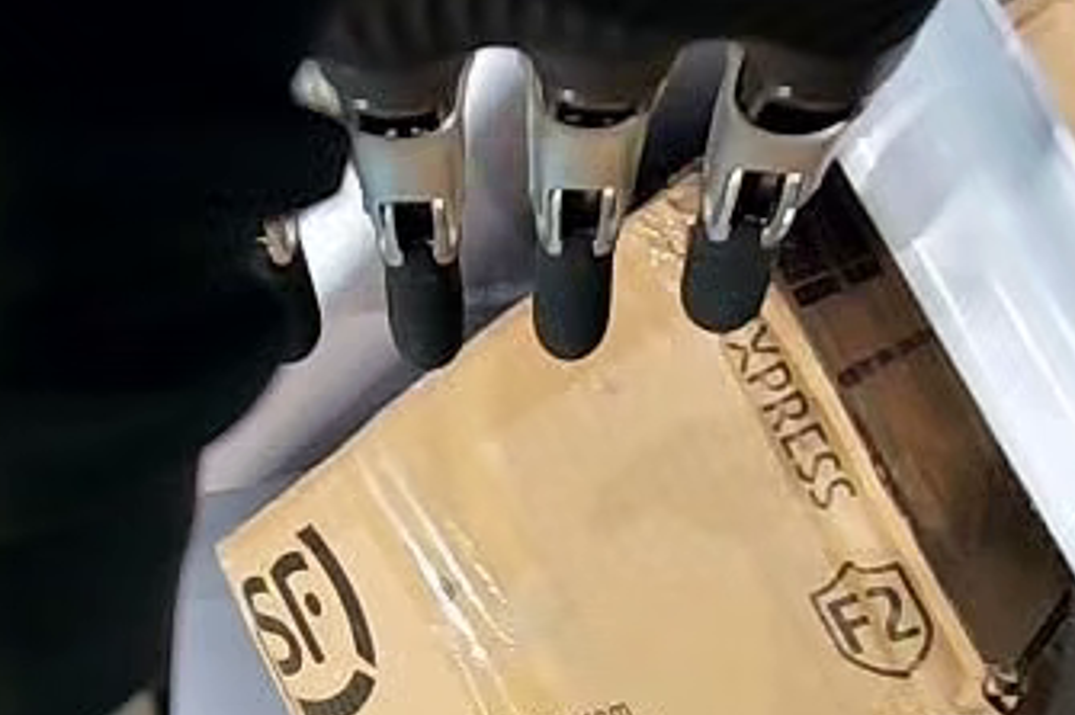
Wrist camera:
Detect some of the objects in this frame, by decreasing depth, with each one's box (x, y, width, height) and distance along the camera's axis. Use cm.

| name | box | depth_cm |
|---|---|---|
| black plastic object | [533, 231, 80, 131] | 16.7 |
| black plastic object | [385, 244, 80, 125] | 16.4 |
| black plastic object | [680, 215, 97, 118] | 15.7 |

